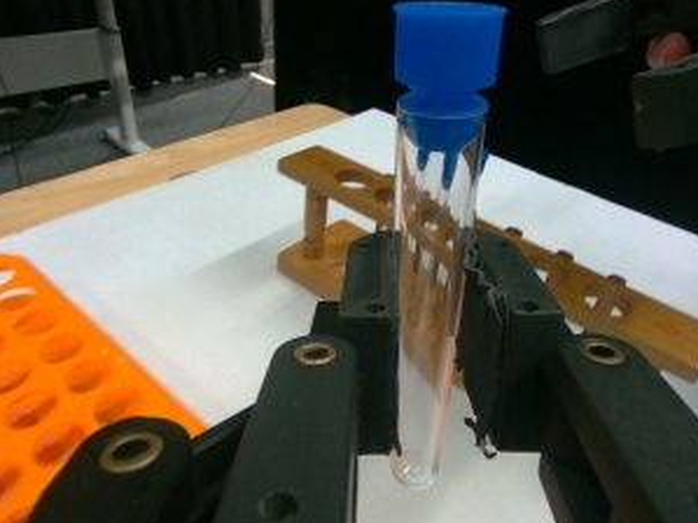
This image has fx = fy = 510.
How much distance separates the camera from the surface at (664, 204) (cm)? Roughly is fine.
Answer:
It's 92 centimetres away.
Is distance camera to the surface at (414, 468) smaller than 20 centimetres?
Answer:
Yes.
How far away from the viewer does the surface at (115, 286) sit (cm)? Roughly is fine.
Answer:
That's 33 centimetres.
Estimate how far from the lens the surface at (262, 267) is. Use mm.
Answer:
359 millimetres, roughly.
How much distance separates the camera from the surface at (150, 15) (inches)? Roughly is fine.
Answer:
I'd say 84 inches.
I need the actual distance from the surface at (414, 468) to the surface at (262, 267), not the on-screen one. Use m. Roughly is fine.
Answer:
Best guess: 0.27 metres.
